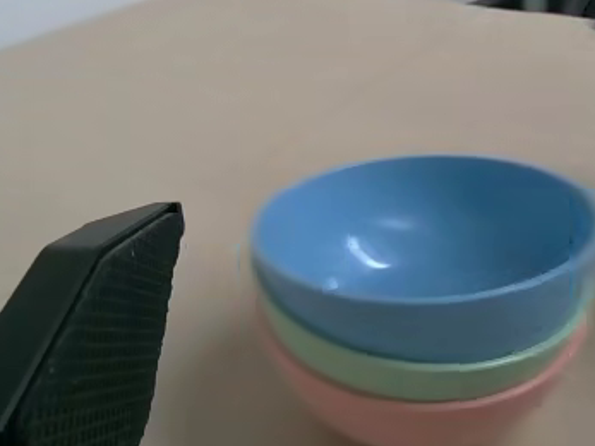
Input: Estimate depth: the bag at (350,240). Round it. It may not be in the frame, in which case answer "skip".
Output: skip
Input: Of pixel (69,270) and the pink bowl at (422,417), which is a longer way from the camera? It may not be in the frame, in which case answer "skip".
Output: the pink bowl at (422,417)
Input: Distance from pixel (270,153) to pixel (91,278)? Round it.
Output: 16in
